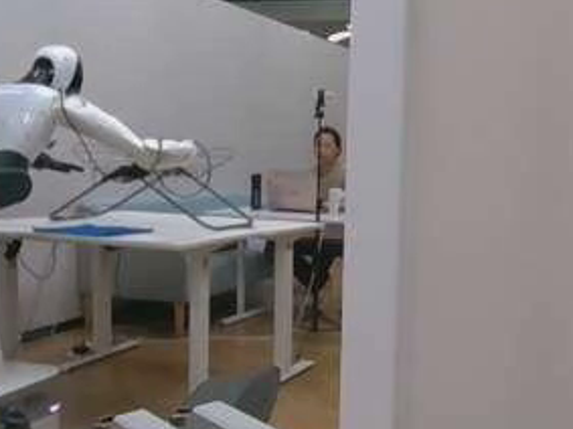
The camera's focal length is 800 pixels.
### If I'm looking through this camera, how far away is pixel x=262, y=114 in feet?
19.4 ft from the camera.

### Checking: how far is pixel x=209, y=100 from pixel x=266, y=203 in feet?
roughly 3.5 ft

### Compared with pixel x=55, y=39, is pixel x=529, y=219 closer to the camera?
Yes

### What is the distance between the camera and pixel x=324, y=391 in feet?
Maybe 11.5 ft.

